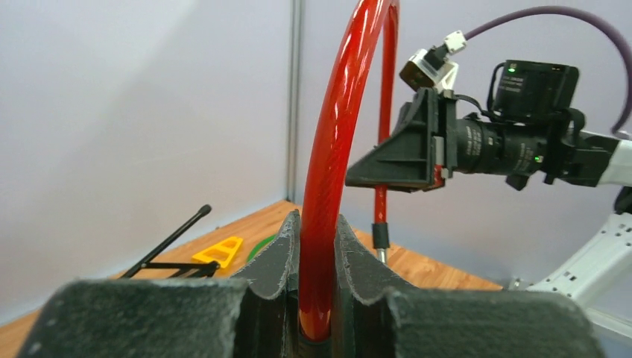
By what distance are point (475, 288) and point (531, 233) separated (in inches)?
7.30

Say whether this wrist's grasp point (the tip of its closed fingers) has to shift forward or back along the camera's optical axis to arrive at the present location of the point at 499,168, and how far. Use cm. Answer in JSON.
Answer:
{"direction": "forward", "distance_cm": 18.7}

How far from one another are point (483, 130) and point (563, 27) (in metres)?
0.49

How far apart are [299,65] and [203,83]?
13.16 inches

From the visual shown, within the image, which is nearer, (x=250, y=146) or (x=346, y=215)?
(x=250, y=146)

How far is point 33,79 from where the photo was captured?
0.53 meters

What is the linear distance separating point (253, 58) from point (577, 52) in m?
0.74

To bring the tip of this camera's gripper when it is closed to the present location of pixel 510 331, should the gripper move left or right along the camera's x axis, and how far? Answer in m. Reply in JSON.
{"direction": "right", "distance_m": 0.020}

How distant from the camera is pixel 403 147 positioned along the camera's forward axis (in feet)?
1.06

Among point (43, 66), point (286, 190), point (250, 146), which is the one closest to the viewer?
point (43, 66)

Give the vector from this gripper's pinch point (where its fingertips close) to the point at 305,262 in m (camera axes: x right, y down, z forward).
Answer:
(-0.004, 0.009, -0.042)

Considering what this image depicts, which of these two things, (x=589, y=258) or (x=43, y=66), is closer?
(x=589, y=258)

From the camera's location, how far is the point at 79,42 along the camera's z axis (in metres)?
0.57

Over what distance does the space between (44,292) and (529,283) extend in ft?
3.51

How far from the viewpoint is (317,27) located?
0.94 meters

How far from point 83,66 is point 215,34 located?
29.9 centimetres

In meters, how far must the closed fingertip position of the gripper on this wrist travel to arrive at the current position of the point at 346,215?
0.90

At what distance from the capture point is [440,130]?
0.32 m

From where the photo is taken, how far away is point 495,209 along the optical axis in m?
0.79

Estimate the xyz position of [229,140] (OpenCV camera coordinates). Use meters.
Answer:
(-0.258, -0.116, 0.899)

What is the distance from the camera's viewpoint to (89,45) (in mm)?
581

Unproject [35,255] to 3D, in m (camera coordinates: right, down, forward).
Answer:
(-0.540, 0.138, 0.601)

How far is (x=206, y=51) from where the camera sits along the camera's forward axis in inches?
30.19

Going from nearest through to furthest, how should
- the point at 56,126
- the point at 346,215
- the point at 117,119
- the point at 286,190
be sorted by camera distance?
the point at 56,126
the point at 117,119
the point at 346,215
the point at 286,190

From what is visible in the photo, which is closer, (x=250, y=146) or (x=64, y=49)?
(x=64, y=49)

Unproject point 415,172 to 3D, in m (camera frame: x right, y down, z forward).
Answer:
(0.092, -0.009, 0.318)

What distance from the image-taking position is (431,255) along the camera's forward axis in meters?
0.92
